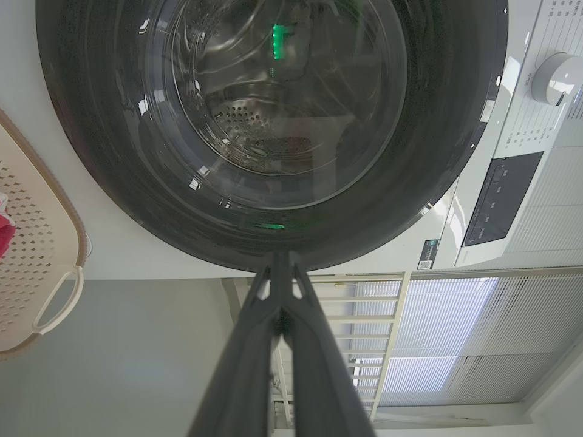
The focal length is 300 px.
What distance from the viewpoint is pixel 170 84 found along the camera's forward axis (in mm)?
353

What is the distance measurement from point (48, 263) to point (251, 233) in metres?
0.304

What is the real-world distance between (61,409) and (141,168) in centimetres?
51.6

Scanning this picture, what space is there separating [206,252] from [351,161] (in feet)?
0.786

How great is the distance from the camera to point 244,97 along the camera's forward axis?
37.9cm

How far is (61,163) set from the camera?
0.392 m

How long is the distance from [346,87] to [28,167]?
16.81 inches

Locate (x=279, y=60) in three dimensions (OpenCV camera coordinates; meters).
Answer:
(-0.016, -0.193, 0.354)

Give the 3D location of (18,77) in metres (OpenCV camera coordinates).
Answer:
(-0.337, -0.173, 0.334)

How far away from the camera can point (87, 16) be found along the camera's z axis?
0.908ft

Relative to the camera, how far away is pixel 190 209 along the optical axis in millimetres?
395

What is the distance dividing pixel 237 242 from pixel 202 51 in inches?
9.78

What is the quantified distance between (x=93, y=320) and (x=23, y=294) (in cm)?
27.9

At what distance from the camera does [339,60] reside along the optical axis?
35.2 centimetres

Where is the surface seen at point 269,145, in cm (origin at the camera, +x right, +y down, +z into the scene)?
(-3.2, -10.3, 41.2)

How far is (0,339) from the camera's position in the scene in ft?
1.082

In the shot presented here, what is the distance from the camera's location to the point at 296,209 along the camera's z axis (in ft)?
1.417

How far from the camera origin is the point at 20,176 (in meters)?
0.368
